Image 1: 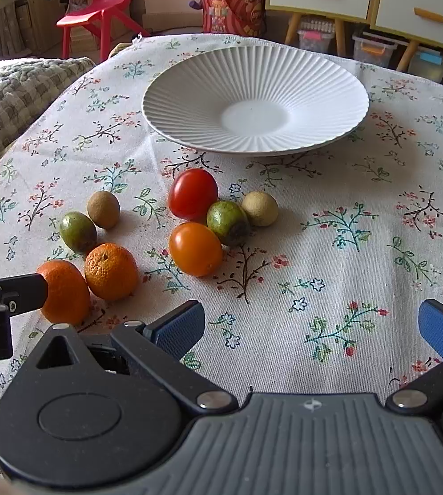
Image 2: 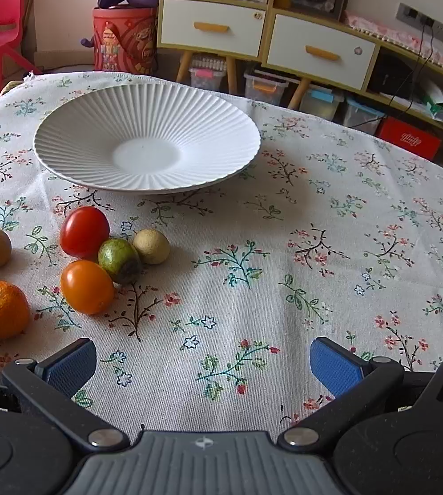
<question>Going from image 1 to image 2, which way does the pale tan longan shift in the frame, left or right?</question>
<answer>left</answer>
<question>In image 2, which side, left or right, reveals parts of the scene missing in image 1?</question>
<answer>right</answer>
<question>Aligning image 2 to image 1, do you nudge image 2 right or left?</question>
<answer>right</answer>
